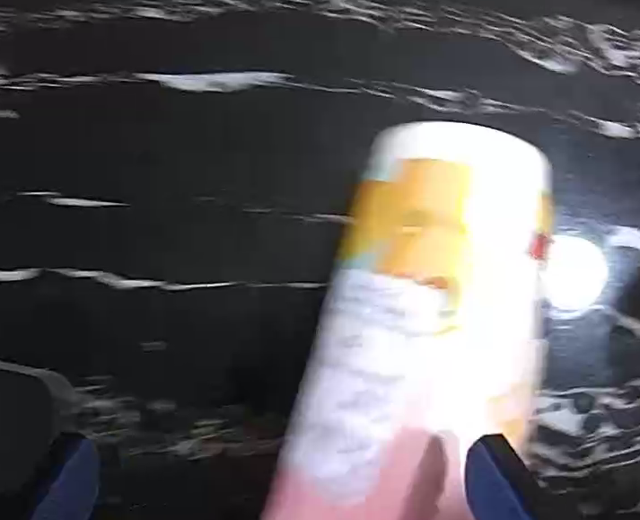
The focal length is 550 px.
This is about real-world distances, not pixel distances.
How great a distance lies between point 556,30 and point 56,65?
0.233 m

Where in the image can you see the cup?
(420,408)

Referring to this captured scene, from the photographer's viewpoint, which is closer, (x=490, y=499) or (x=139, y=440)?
(x=490, y=499)

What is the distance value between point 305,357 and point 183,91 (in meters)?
0.123

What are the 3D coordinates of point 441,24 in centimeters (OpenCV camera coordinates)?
(5.4, -10.4, 22.5)

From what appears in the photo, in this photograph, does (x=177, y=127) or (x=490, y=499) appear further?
(x=177, y=127)

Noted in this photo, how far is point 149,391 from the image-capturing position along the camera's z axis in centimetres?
21.3

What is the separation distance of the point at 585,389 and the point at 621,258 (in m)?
0.058

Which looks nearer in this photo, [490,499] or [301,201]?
[490,499]

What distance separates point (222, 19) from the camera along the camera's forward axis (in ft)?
0.744

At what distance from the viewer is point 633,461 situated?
0.206 m

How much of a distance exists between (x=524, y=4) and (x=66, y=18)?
216 mm

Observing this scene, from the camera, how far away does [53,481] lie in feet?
0.290

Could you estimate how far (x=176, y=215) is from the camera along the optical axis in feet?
0.719

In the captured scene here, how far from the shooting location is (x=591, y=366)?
0.691 ft

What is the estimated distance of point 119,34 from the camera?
8.95 inches

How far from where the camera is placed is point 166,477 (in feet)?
0.686

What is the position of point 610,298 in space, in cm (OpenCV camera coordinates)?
(12.5, 1.5, 21.3)
